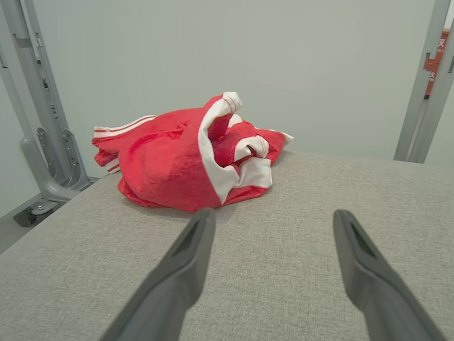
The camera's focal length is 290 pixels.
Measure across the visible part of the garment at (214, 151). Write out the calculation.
True size: about 22.1 cm
Endpoints: (122, 176), (283, 133)
Size in the image = sqrt((283 - 122)^2 + (176 - 133)^2) = 167 px
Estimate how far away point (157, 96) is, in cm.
79.3
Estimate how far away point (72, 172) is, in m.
0.956
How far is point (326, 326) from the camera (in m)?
0.209
